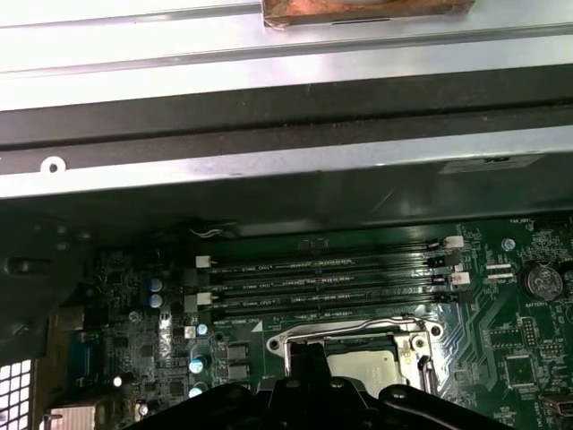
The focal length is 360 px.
### Estimate the distance between the camera and the surface at (248,286). In inches, please. Round it.
8

### Estimate the camera's range to the surface at (105,47). In inches, please. Round it.
11

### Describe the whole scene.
A motherboard with long memory slots and a metal-framed CPU socket sits inside a dark case. Shiny metal rails run across the top of the view, with part of a copper-coloured object at the upper edge. A dark gripper reaches in from the bottom, in front of the socket.

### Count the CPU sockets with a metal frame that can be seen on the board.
There is one CPU socket with a metal frame.

### Let me know the depth of the spot near (358,329). In inches, please. Round it.
8

### How far away does the cpu near (369,365) sit from the point where this was shot, in inches? Round it.
8

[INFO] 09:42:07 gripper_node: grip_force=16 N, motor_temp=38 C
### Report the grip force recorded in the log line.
16 N

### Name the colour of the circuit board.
Green

